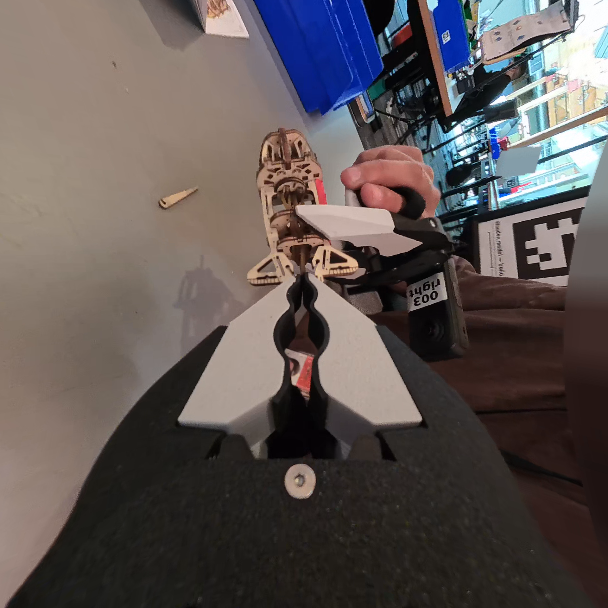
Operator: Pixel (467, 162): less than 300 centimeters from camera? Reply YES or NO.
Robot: NO.
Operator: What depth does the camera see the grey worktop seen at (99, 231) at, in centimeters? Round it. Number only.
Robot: 21
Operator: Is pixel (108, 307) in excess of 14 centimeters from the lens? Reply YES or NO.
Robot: YES.
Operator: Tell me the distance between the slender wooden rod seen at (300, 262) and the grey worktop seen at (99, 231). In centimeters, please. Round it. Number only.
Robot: 18
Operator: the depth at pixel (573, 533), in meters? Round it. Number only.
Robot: 0.22
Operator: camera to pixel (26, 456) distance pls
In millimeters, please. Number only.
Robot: 169
